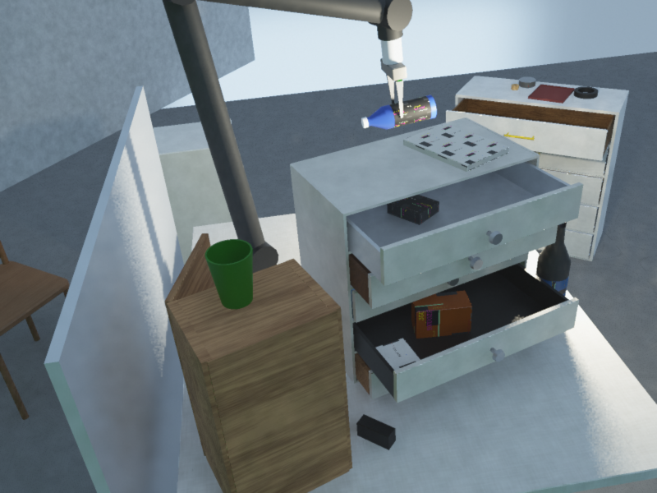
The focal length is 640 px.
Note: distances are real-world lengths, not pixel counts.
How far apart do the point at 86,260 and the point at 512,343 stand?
0.879 meters

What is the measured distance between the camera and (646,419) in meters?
1.350

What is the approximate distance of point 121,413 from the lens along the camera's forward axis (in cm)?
117.2

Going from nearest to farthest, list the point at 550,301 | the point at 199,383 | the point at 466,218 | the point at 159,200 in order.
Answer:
the point at 199,383 → the point at 466,218 → the point at 550,301 → the point at 159,200

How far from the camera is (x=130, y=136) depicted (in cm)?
161.5

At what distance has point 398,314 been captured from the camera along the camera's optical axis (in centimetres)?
154.3

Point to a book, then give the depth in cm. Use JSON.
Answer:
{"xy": [456, 146], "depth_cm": 144.5}

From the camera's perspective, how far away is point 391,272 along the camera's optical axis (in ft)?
3.882

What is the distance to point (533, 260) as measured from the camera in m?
1.865

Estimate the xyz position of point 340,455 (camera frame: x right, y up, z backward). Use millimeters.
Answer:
(23, -407, -1253)

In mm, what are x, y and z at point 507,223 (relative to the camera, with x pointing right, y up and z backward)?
(352, 46, -1260)

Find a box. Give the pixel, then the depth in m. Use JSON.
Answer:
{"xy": [414, 209], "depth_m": 1.371}

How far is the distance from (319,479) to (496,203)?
2.273ft

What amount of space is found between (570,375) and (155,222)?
3.764 ft

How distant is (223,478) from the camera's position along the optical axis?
1185mm

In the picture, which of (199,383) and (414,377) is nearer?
(199,383)

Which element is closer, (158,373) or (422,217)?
(422,217)

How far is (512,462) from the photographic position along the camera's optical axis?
4.208ft

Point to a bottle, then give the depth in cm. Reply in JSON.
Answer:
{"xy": [409, 113], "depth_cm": 189.3}

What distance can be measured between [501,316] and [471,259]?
25.4 cm
